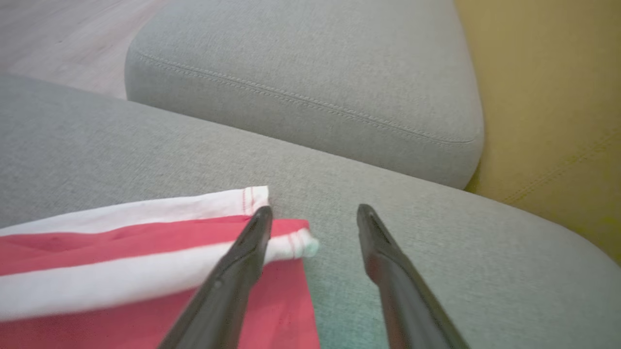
### Distance between pixel 90,125 and pixel 440,70 please
Use centimetres. Format: JSON
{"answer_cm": 46}

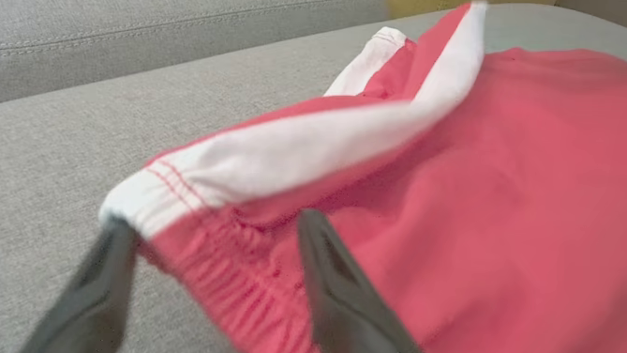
### Distance between pixel 73,314 and pixel 190,313 please
Use centimetres. Format: JSON
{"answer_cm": 7}

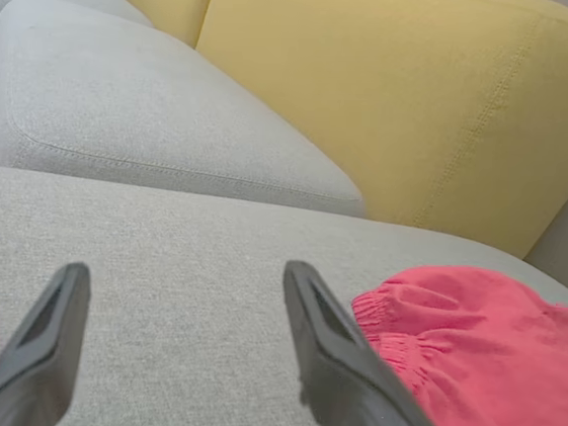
### Distance between pixel 479,85 and pixel 378,70 please
Use centimetres. Format: JSON
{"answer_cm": 20}

